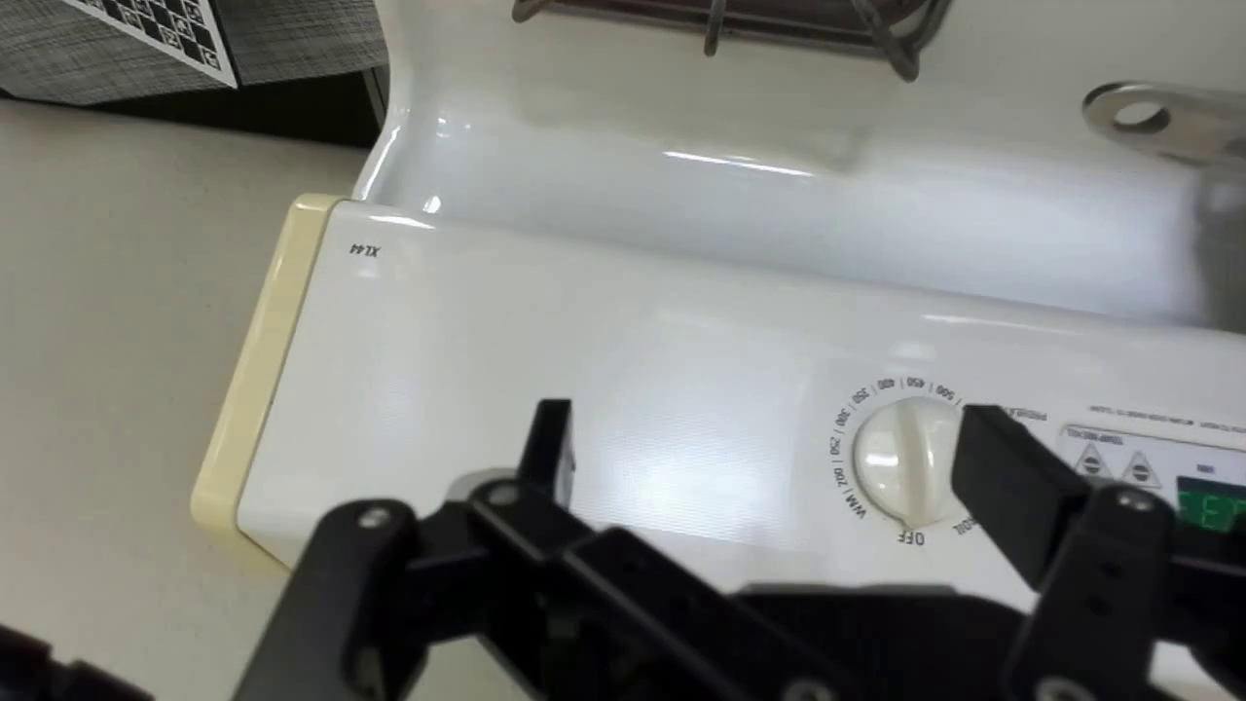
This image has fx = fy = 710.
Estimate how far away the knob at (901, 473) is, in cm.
29.1
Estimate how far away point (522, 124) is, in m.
0.432
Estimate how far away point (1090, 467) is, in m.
0.303
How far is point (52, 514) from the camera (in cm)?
51.5
